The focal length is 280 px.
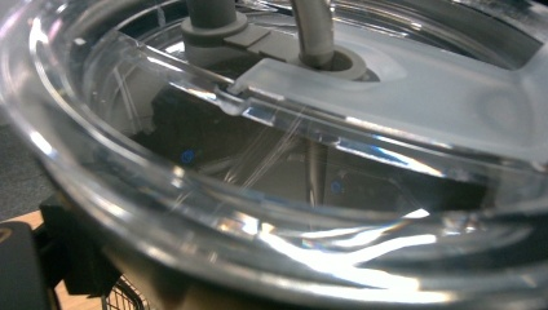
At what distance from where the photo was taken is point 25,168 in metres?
1.123

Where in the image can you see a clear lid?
[310, 213]
